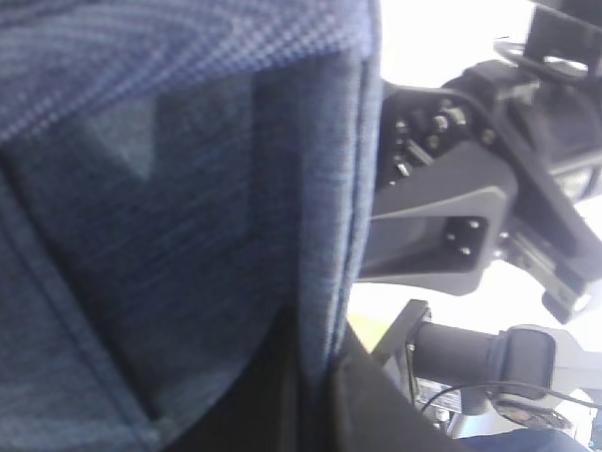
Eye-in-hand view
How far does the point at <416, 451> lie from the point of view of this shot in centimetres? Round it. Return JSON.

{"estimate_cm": 7}

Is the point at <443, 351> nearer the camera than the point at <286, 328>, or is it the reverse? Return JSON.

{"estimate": "point at <286, 328>"}

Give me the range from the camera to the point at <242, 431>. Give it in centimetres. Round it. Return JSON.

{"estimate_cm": 7}

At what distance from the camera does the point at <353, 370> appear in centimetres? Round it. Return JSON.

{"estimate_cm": 9}

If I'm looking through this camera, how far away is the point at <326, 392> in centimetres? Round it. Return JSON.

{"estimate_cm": 8}

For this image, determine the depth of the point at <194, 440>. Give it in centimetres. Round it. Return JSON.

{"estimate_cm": 7}

